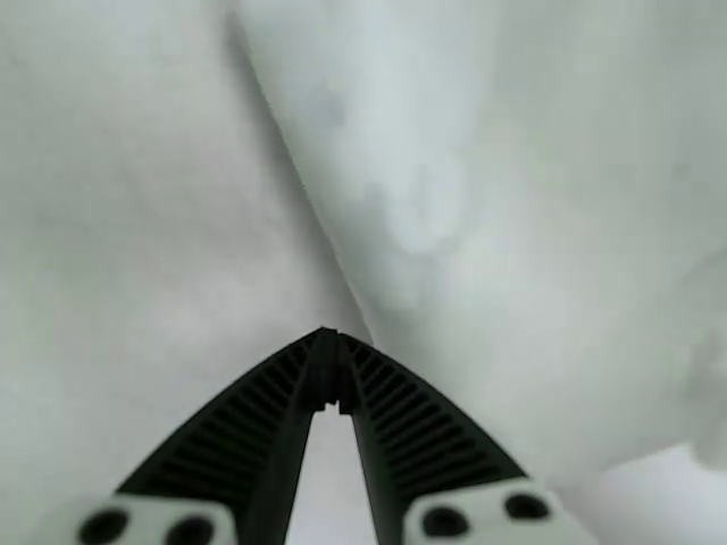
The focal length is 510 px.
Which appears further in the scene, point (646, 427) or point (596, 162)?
point (646, 427)

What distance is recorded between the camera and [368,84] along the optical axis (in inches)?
5.31

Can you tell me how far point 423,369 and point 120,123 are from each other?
0.11 m

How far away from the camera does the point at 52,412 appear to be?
17.7 centimetres

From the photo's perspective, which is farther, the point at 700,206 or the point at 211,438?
the point at 700,206

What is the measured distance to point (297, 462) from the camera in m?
0.11

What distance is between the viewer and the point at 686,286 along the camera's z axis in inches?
6.27

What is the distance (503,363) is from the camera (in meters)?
0.17

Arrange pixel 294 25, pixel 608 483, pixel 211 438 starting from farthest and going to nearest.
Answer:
pixel 608 483 > pixel 294 25 > pixel 211 438

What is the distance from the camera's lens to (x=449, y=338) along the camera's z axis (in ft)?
0.53

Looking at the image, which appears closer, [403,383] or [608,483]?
[403,383]

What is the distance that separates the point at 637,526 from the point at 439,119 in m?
0.18

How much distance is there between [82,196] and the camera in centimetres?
14.6

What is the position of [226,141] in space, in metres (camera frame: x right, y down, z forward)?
(-0.037, -0.036, 0.141)

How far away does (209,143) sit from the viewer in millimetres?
141

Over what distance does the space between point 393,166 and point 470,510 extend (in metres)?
0.09

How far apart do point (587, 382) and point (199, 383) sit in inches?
5.11

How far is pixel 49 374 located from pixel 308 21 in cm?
13.8

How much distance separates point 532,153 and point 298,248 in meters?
0.07

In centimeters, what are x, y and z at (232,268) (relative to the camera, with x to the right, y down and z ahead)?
(-4.0, -0.1, 15.6)

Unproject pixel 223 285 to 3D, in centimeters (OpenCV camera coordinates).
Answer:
(-4.3, 0.4, 15.8)

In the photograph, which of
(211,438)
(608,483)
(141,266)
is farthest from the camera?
(608,483)

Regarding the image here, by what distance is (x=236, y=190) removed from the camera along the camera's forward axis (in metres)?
0.15
